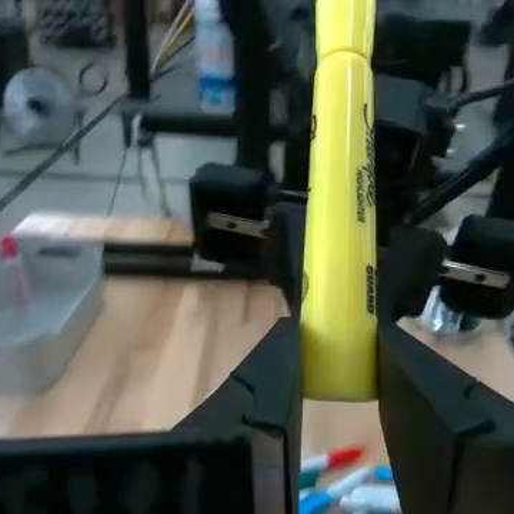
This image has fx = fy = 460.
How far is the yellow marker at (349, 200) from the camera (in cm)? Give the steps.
True size ≈ 1.7 cm
Edges: (309, 200), (374, 200)
Apparent size = 374 - 309 = 65 px
Depth = focal length * true size / apparent size = 460 * 1.7 / 65 = 12.0 cm
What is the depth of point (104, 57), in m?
4.64
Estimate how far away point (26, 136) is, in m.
2.98
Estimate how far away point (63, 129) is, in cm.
302.2
